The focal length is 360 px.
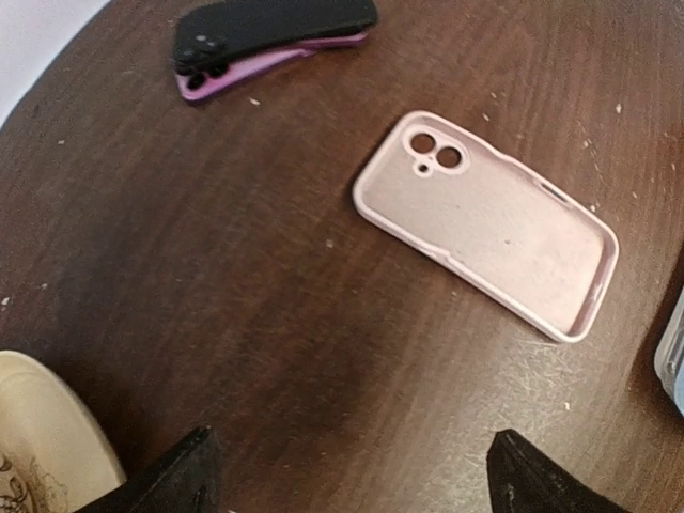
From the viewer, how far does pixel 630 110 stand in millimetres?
208

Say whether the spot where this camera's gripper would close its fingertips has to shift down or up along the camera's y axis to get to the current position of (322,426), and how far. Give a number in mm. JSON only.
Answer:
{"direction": "down", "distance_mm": 28}

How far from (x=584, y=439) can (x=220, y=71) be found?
32.7 cm

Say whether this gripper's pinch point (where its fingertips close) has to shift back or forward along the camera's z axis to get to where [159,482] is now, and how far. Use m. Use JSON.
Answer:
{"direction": "back", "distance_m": 0.032}

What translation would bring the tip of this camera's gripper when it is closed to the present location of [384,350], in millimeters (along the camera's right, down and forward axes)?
(15, -11, 85)

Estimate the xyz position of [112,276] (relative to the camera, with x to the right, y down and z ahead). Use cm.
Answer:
(-15.0, 0.6, 19.3)

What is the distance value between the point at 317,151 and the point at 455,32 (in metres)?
0.150

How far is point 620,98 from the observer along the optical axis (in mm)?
211

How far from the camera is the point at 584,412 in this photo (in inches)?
6.47

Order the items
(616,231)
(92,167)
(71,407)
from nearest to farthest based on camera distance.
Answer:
(71,407)
(616,231)
(92,167)

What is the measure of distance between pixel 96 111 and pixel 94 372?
0.671 feet

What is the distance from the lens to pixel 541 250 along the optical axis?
185 millimetres

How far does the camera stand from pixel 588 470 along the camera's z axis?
0.156m

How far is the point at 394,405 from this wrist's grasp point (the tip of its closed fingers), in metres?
0.083

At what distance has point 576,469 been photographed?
157 mm

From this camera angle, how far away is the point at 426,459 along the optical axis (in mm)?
164

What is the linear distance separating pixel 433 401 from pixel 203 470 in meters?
0.122

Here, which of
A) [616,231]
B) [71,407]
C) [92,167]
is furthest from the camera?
[92,167]

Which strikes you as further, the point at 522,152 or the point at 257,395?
the point at 522,152

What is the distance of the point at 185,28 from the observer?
209mm

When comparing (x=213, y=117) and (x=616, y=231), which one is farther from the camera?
(x=213, y=117)

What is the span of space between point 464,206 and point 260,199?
0.115 metres

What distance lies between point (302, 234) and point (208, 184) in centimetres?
6.9

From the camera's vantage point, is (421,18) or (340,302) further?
(421,18)

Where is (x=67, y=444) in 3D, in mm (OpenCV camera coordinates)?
(-184, 115, 163)

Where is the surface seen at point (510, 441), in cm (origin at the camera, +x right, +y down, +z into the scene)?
(4.2, 4.6, 8.1)

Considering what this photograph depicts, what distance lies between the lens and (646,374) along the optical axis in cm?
16.6
